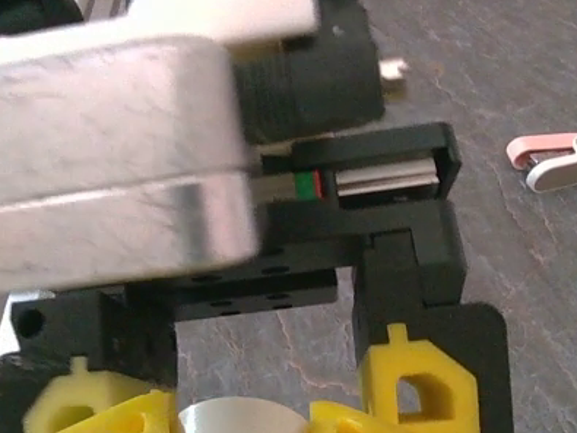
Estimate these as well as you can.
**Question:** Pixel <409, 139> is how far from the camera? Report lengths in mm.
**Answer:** about 120 mm

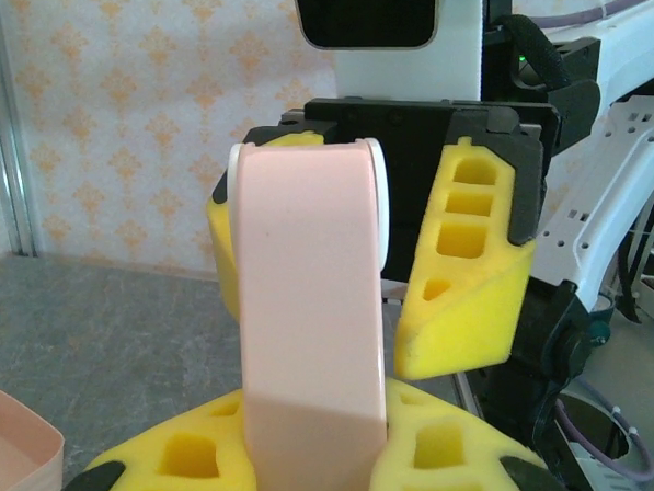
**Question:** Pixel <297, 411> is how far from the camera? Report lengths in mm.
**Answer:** about 67 mm

